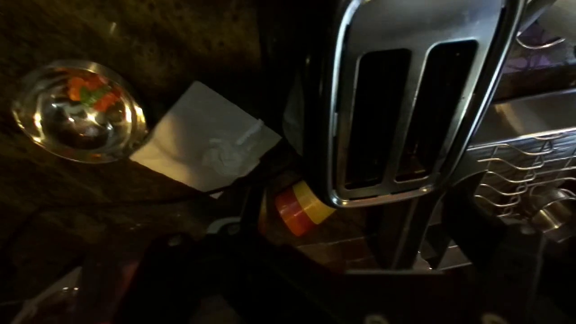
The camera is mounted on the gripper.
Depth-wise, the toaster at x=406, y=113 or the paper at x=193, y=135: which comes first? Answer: toaster
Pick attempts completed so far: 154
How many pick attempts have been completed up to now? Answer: So far, 154 pick attempts have been completed.
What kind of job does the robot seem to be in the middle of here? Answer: Tidying or handling kitchen items
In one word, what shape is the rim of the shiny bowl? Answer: Round
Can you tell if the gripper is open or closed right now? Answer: It's too dark around the gripper to tell whether it is open or closed.
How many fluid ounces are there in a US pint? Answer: A US pint contains 16 US fluid ounces.
